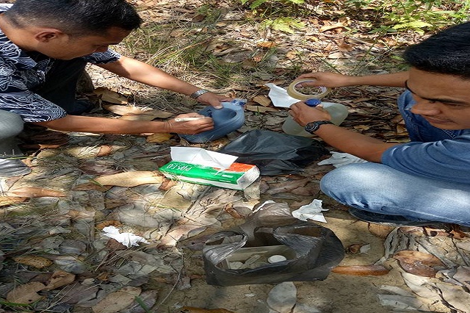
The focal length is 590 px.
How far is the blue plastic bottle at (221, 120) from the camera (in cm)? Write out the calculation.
Endpoints: (178, 134), (244, 113)
Physical size ≈ 36.8 cm
Apparent size = √((244 − 178)² + (134 − 113)²) = 69 px
Depth = focal length × physical size ÷ apparent size = 590 × 36.8 ÷ 69 = 314.7 cm
